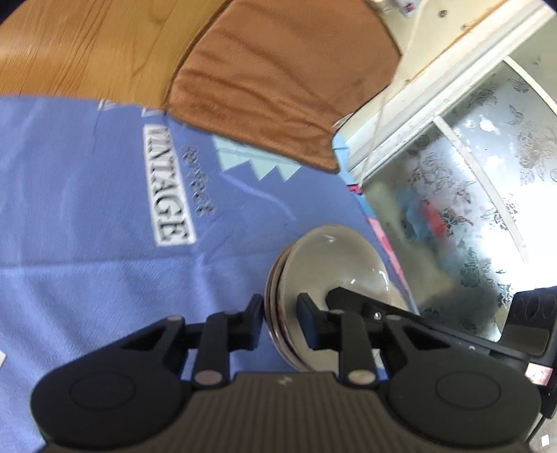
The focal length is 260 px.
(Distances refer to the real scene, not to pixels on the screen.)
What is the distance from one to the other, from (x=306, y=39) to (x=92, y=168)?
332 millimetres

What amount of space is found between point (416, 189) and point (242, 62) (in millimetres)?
453

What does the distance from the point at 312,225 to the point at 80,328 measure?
0.900 feet

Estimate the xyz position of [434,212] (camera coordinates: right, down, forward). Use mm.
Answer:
(330, -62, 510)

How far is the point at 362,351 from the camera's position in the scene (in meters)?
0.071

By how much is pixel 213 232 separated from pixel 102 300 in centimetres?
11.5

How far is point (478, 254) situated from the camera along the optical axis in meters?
0.432

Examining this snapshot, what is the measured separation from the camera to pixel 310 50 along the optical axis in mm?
320

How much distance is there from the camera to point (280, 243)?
0.881ft

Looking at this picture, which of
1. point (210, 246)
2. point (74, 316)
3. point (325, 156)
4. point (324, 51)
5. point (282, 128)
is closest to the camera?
point (74, 316)

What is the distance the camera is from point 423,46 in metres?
0.377

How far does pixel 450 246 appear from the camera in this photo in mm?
483

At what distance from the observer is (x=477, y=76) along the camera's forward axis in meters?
0.379

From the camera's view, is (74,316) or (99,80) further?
(99,80)

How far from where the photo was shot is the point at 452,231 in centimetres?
47.9

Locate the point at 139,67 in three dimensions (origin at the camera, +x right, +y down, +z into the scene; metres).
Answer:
(-0.199, -0.235, 0.254)

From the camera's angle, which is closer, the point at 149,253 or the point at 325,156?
the point at 149,253
